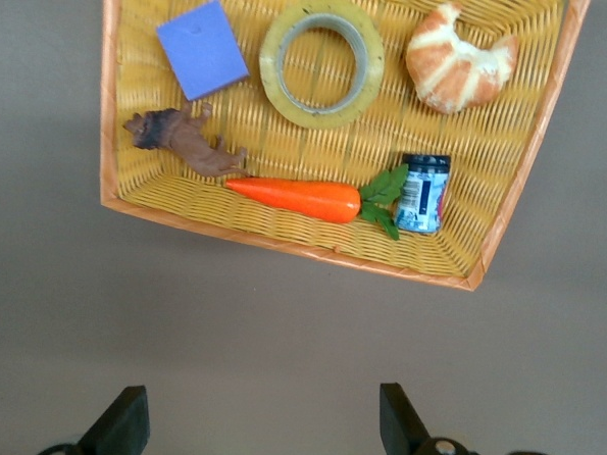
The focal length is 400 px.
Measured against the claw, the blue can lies right.
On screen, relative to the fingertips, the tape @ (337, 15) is higher.
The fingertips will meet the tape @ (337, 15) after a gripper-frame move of 53 mm right, 237 mm up and 204 mm forward.
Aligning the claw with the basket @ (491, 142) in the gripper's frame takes 216 mm right and 137 mm up.
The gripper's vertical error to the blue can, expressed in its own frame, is 65 mm up.
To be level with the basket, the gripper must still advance 249 mm.
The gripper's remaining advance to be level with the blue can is 242 mm.
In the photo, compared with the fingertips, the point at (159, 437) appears lower.
